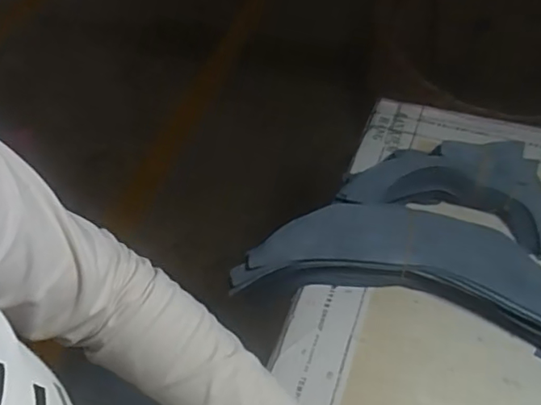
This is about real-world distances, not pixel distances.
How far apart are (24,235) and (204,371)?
15.3cm

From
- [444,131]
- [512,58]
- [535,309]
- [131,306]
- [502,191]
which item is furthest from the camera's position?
[512,58]

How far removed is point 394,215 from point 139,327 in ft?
0.89

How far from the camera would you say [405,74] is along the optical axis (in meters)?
1.82

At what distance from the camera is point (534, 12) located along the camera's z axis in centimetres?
147.2

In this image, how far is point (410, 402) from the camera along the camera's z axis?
479 millimetres

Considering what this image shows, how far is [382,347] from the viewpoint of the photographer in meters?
0.52

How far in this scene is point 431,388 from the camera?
48.6cm

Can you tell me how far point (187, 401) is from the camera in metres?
0.38

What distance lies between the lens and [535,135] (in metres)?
0.69

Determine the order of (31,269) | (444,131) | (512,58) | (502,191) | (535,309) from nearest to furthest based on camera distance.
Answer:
(31,269) < (535,309) < (502,191) < (444,131) < (512,58)

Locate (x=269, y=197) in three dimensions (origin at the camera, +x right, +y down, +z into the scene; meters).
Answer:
(-0.006, -0.022, 2.371)

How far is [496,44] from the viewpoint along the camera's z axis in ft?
5.26

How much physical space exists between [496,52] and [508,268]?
1301 millimetres

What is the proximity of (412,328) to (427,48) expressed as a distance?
53.66 inches

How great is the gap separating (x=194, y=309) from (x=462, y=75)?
5.103 ft

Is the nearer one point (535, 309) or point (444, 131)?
point (535, 309)

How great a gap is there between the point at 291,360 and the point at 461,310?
0.18m

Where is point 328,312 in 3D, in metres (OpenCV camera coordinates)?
(0.056, 0.107, 0.539)

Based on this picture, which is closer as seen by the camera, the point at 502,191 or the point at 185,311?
the point at 185,311

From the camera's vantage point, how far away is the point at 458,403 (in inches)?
18.77

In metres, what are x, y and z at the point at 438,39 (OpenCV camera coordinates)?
(0.502, -0.486, 1.659)

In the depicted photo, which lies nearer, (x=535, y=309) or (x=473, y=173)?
(x=535, y=309)
